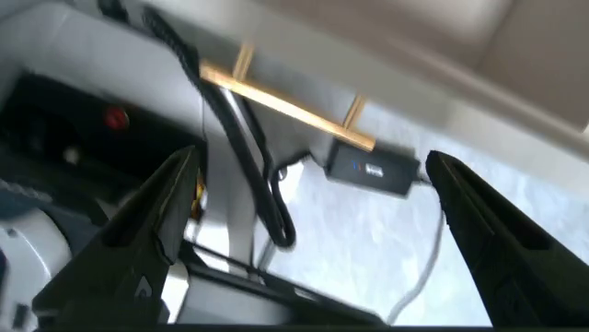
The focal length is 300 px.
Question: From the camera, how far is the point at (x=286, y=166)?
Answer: Looking through the camera, the point at (x=286, y=166) is about 73.4 centimetres away.

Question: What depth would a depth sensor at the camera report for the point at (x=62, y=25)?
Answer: From the look of it, the point at (x=62, y=25) is 40.8 centimetres from the camera.

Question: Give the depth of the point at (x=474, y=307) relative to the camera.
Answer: The point at (x=474, y=307) has a depth from the camera of 91.8 centimetres.

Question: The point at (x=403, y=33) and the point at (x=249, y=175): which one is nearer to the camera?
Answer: In the comparison between the point at (x=403, y=33) and the point at (x=249, y=175), the closer to the camera is the point at (x=403, y=33).

